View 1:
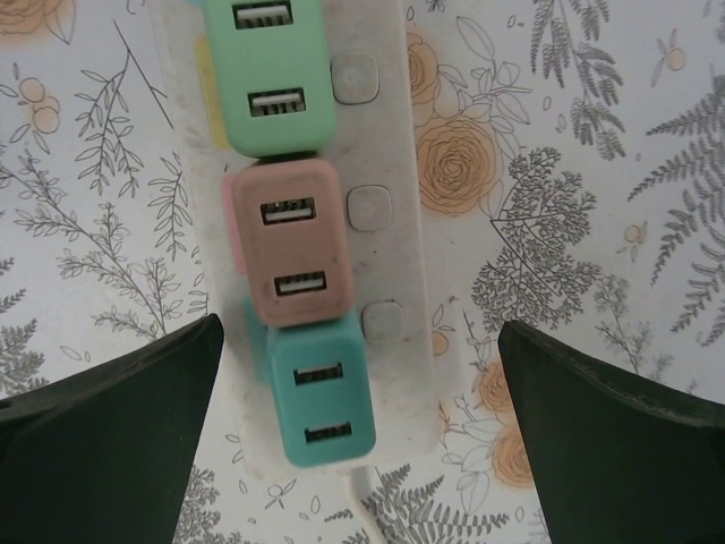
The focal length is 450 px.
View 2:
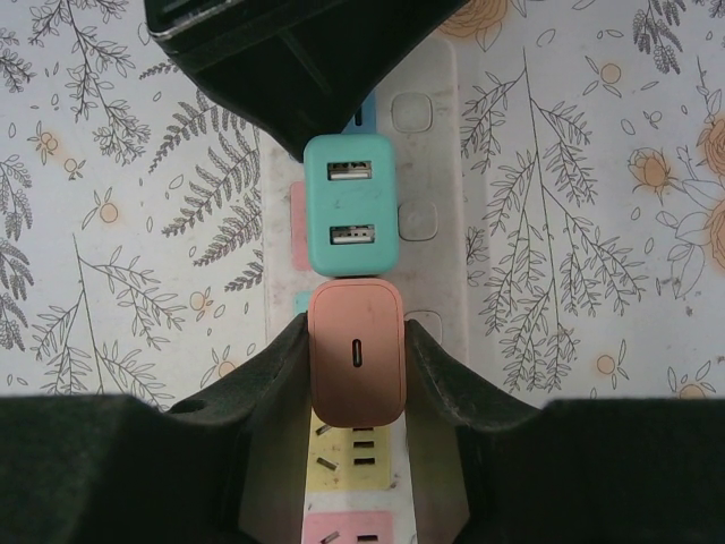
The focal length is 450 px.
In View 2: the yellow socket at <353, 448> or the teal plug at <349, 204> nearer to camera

teal plug

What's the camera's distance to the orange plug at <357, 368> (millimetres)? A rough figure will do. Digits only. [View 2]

126

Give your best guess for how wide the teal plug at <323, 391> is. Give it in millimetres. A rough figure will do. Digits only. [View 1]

25

